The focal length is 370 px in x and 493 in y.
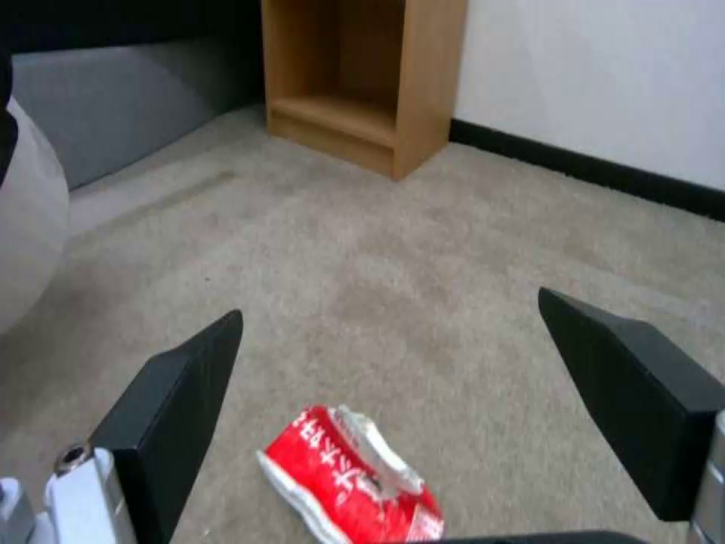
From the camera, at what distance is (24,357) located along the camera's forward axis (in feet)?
1.354

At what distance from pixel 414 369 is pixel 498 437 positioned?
0.105 m

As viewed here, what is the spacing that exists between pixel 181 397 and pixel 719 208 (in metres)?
1.065

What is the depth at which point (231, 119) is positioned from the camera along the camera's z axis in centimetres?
107.1

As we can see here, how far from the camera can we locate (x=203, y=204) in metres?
0.696

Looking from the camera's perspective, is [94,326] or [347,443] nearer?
[347,443]

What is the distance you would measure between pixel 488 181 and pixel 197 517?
2.513 ft

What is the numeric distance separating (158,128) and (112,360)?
57.5 centimetres

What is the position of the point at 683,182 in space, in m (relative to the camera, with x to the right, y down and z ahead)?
(0.698, -0.141, 0.804)

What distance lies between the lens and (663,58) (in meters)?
0.763

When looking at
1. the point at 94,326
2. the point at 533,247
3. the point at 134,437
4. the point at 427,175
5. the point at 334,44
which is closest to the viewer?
the point at 134,437

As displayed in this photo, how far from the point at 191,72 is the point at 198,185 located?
0.327 meters

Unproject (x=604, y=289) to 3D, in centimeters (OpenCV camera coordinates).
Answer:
(38.0, 2.5, 58.0)

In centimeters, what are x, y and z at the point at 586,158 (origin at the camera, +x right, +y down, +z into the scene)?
(53.7, -19.8, 88.6)

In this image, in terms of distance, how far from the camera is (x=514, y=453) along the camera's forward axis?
0.368 m

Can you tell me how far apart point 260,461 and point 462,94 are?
90.1 cm

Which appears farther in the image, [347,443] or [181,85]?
[181,85]

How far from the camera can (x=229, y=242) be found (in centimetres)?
60.5

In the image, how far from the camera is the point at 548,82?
2.914 feet

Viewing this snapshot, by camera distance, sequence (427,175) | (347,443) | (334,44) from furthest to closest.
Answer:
(334,44) > (427,175) > (347,443)

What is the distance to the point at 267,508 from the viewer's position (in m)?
0.315

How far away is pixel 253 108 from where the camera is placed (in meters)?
1.159
